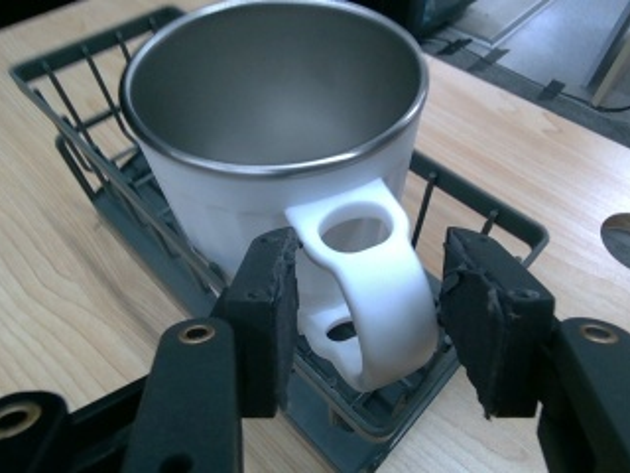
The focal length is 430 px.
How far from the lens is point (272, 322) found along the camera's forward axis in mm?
69

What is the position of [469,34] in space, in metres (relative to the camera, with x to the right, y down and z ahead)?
(0.606, -0.790, 1.638)

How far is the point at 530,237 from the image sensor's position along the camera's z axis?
0.143 metres

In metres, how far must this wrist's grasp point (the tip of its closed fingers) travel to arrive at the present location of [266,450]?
0.132

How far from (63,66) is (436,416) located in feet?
0.829

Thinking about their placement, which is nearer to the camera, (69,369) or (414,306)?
(414,306)

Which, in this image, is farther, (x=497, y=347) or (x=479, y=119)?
(x=479, y=119)

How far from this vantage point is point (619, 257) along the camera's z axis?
263 millimetres

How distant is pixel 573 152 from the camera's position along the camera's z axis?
309 mm

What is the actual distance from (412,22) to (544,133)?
4.233 feet

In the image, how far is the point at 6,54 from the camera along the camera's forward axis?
401mm

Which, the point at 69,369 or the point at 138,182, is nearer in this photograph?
the point at 69,369

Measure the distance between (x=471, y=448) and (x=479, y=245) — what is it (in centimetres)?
15.0

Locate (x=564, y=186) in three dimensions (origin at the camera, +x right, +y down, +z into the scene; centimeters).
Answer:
(17.4, -3.5, 29.0)

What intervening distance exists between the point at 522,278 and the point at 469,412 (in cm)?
15.8

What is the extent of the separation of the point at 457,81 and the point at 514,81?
1294 millimetres

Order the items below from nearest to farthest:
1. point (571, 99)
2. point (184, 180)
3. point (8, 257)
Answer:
point (184, 180) < point (8, 257) < point (571, 99)

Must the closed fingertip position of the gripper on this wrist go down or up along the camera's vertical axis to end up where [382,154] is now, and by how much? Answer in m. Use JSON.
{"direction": "up", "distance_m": 0.024}

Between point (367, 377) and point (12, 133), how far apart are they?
0.360m

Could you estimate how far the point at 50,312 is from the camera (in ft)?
0.802

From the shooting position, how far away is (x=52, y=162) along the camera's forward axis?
0.316m

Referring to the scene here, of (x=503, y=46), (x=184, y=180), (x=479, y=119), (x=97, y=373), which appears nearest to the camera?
(x=184, y=180)

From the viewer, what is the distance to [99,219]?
283 millimetres

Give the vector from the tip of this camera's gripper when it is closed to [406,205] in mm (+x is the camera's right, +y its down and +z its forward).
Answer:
(47, -27, 171)

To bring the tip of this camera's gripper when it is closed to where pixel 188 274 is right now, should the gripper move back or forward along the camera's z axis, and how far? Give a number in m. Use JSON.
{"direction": "forward", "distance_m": 0.126}

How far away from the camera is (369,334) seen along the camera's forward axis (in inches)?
3.28

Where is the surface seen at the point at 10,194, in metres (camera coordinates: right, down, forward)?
(-0.205, -0.029, 0.298)
